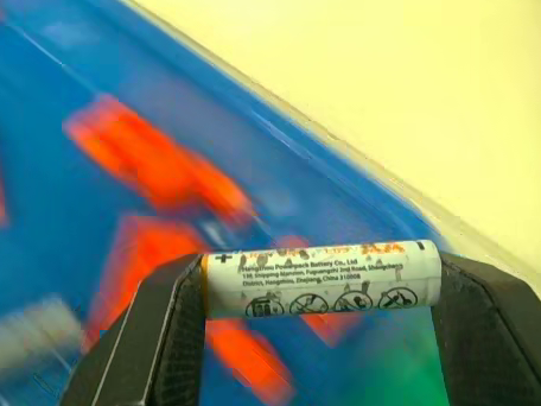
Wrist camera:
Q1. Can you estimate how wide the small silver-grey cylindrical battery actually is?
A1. The width across the small silver-grey cylindrical battery works out to 13 millimetres.

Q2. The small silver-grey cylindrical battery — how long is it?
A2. The actual length of the small silver-grey cylindrical battery is close to 46 millimetres.

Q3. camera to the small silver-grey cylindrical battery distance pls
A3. In this image, the depth of the small silver-grey cylindrical battery is roughly 94 millimetres.

